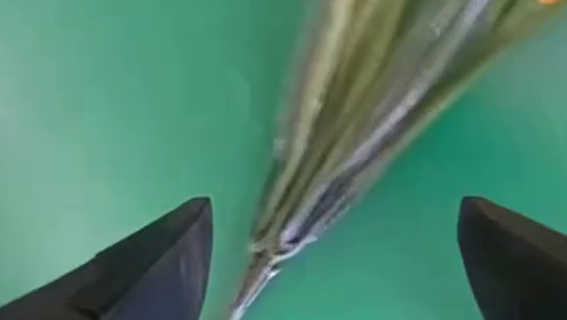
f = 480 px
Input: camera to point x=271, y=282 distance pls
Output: I'd estimate 7.4 in.
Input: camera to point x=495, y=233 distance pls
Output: I'd estimate 3.3 in.
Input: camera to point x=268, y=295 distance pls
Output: I'd estimate 7.4 in.
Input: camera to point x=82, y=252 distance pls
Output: I'd estimate 8.7 in.
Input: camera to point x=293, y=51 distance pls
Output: I'd estimate 6.8 in.
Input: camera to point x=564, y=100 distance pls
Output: I'd estimate 5.4 in.
